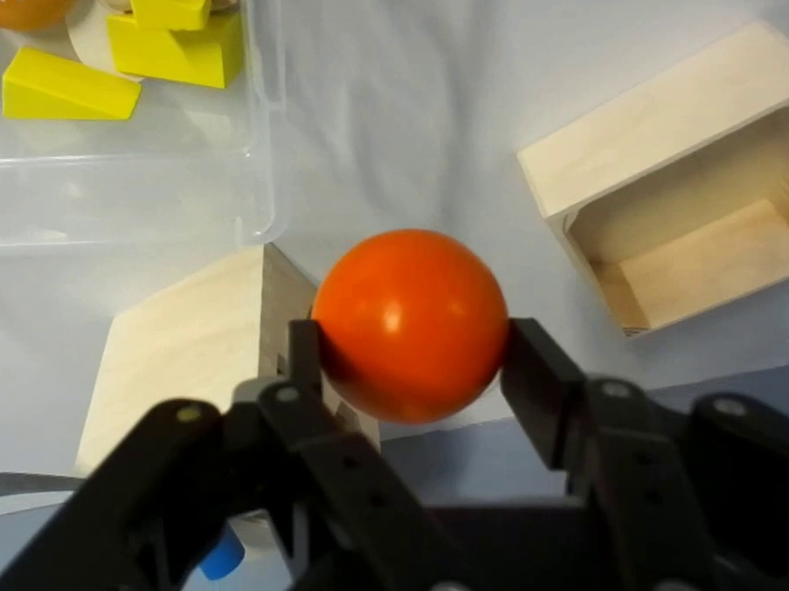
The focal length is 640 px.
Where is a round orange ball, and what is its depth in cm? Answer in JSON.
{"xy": [409, 312], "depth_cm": 15.0}
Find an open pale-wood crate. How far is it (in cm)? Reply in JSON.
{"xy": [698, 193], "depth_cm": 39.5}
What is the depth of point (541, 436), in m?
0.14
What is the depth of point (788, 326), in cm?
49.3
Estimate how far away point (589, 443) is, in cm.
10.6
